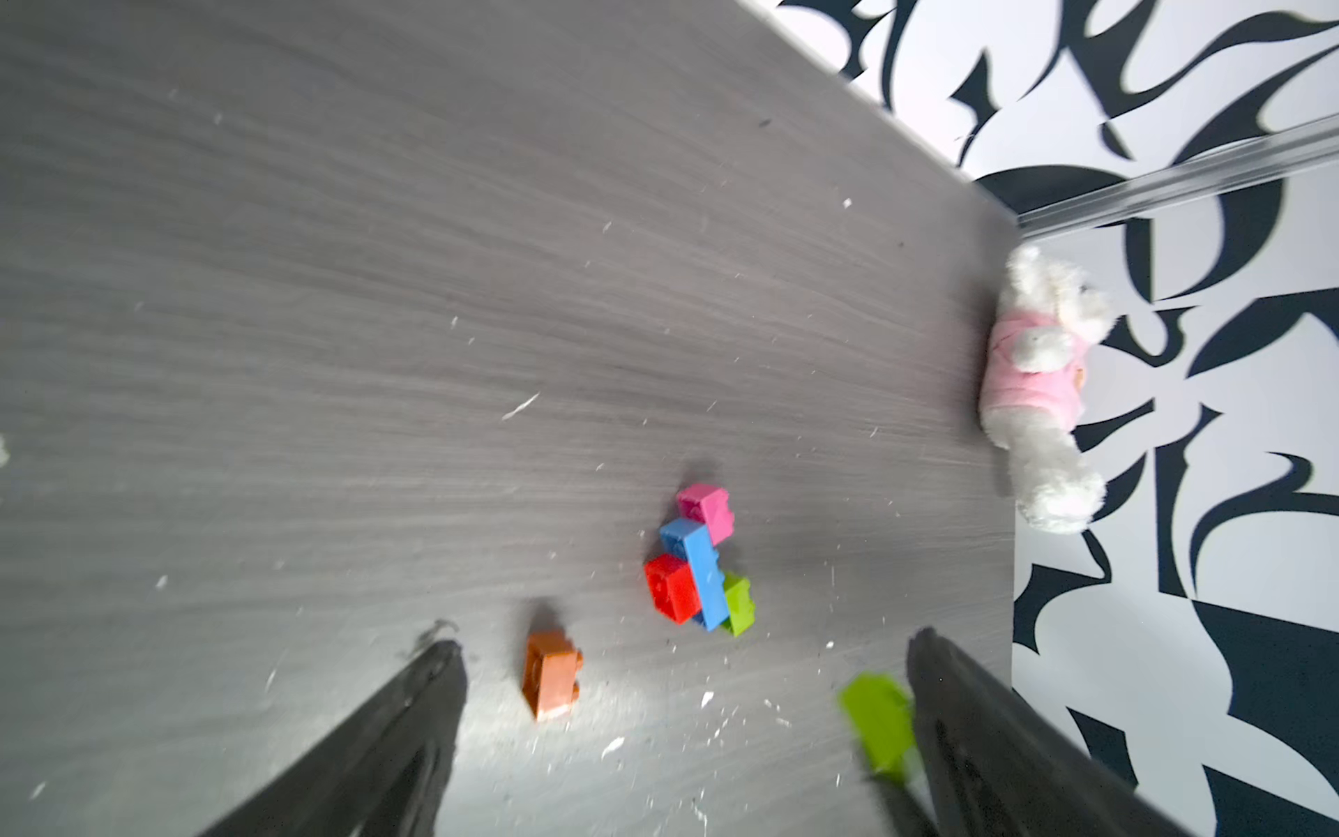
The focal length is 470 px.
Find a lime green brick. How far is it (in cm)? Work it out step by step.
Position in the image: (736, 585)
Opposite edges: (738, 576), (741, 632)
Apparent span = √((741 - 738)² + (632 - 576)²) = 56 px
Physical span ≈ 3.6 cm
Distance from the camera = focal length · physical span / apparent span = 470 · 3.6 / 56 = 30.2 cm
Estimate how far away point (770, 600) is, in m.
0.38
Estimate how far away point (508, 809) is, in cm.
26.3
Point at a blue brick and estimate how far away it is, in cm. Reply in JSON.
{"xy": [685, 538], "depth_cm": 30.0}
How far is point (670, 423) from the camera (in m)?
0.33
